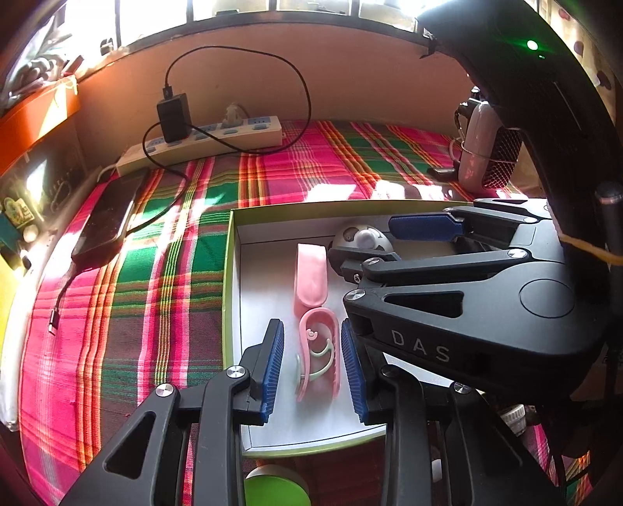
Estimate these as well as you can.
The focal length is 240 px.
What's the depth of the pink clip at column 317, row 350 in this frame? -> about 12 cm
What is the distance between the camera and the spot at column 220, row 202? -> about 22 cm
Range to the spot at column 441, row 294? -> about 6 cm
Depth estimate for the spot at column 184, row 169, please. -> about 26 cm
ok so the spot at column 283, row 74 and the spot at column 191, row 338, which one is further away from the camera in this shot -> the spot at column 283, row 74
